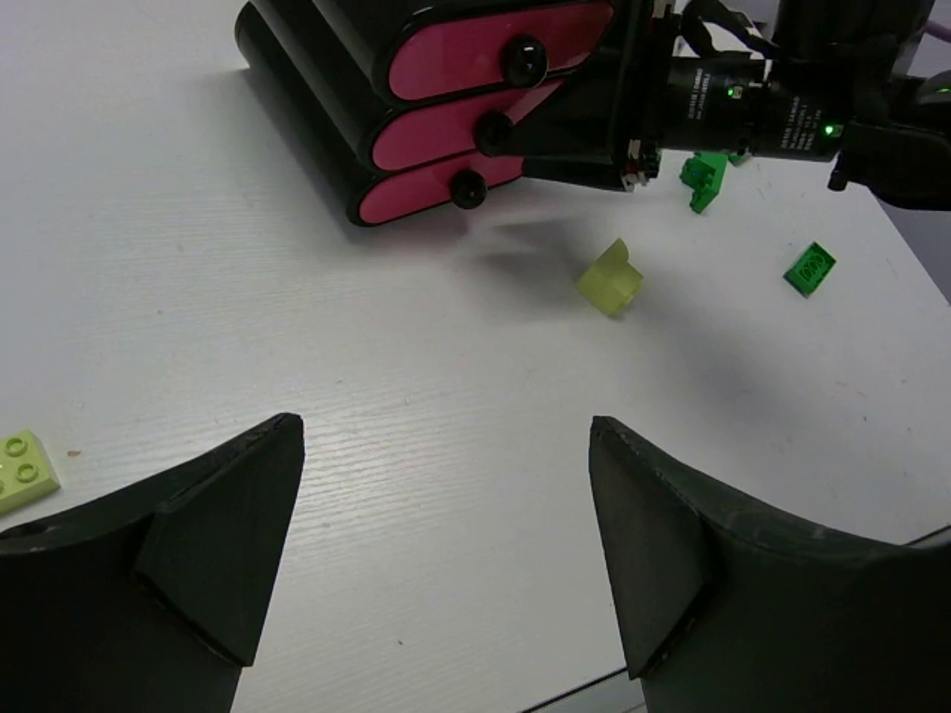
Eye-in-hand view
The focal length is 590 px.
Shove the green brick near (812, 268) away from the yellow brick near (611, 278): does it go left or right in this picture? right
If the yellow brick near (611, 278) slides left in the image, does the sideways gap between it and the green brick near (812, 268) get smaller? no
